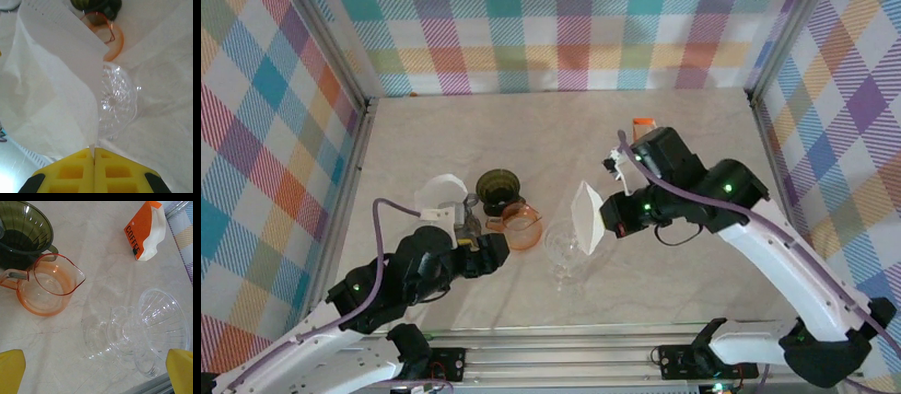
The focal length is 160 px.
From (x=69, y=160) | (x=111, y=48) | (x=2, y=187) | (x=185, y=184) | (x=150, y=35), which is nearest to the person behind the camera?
(x=69, y=160)

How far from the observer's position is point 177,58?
33.9cm

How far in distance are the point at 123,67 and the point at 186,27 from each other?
0.499 ft

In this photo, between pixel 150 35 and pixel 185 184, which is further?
pixel 150 35

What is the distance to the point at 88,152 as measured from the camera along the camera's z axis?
8.3cm

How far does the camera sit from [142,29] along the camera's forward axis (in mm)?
369

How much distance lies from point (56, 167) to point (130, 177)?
31 millimetres

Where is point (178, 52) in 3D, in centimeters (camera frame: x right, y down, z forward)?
(17.3, -9.3, 33.9)

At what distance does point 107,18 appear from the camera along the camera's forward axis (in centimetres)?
33.8

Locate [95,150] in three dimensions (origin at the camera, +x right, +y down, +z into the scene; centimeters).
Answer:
(0.0, 2.9, 8.5)

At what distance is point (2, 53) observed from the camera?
0.54 m

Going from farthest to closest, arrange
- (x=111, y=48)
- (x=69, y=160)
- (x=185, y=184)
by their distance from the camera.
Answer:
1. (x=111, y=48)
2. (x=185, y=184)
3. (x=69, y=160)

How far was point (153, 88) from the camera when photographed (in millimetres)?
353

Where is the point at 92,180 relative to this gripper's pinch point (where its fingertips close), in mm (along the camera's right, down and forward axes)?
(1, -4, -33)

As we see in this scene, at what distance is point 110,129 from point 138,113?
0.08 m

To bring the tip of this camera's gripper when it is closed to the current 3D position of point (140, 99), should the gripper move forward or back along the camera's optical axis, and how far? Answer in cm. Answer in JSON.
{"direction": "forward", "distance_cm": 26.8}

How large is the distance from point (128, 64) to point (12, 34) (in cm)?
41.8

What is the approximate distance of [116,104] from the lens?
38.1cm

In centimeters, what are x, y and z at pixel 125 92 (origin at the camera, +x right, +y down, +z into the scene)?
(6.8, -1.0, 37.4)

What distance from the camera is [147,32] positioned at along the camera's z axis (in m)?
0.36

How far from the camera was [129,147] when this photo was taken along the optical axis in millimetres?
363

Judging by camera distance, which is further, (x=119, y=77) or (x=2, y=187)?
(x=2, y=187)

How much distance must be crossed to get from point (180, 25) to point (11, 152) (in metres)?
0.58

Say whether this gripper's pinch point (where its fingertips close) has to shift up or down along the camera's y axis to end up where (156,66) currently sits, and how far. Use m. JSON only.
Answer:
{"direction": "up", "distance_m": 0.102}

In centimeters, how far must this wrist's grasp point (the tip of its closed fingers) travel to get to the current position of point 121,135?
29.1

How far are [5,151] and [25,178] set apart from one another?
4.50 inches
